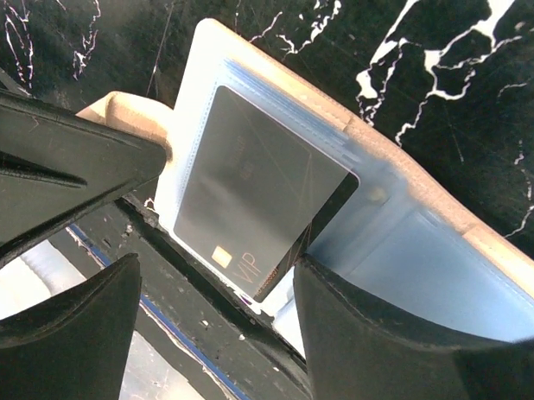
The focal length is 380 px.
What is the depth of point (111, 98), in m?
0.162
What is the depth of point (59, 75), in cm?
18.9
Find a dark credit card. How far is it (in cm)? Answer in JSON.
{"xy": [267, 192], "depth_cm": 13.3}
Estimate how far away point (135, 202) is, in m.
0.228
